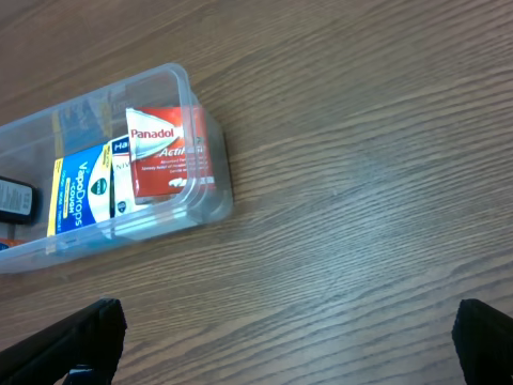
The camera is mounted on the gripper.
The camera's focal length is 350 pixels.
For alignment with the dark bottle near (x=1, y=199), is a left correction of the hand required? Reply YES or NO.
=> YES
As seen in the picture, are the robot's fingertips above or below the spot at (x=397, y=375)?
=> above
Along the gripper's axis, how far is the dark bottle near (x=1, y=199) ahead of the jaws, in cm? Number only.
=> 27.5
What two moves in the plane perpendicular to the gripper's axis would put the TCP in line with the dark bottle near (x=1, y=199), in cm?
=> left: 32.2, then down: 9.9
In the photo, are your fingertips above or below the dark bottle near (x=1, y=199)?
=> below
